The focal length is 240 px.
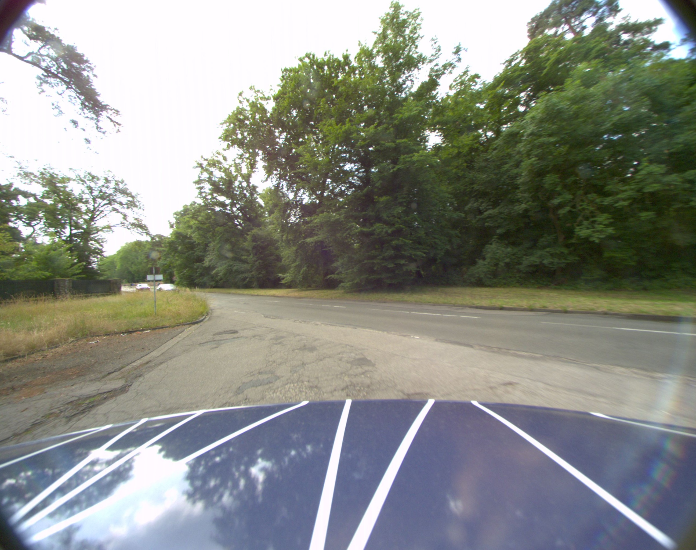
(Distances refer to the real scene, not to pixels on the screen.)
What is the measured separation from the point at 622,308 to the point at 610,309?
409 millimetres

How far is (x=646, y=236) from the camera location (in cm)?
1463

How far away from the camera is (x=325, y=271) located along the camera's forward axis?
28397 millimetres

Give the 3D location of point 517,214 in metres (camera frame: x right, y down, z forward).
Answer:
(11.50, -4.28, 16.69)

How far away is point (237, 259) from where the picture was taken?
109 feet

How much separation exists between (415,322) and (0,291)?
25280 millimetres

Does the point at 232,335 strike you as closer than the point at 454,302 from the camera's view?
Yes

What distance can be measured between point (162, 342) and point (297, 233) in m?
16.7

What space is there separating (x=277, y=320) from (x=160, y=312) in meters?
5.32

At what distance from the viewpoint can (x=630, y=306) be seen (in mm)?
10362

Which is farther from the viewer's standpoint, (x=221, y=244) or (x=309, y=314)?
(x=221, y=244)

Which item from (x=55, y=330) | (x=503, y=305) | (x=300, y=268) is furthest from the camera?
(x=300, y=268)

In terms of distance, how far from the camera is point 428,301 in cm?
1343

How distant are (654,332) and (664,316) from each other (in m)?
2.25

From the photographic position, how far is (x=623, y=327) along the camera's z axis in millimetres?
7362

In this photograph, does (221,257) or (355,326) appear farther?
(221,257)

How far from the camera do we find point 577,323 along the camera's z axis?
800 centimetres

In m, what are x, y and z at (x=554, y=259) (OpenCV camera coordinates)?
(13.15, -1.18, 15.65)

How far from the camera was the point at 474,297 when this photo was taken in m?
13.5

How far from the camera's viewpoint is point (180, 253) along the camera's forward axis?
4303cm

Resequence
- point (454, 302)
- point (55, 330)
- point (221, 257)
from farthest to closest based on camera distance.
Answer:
1. point (221, 257)
2. point (454, 302)
3. point (55, 330)

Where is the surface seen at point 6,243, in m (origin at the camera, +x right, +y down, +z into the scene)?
(-25.22, -2.49, 17.99)

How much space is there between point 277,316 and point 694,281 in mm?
23722
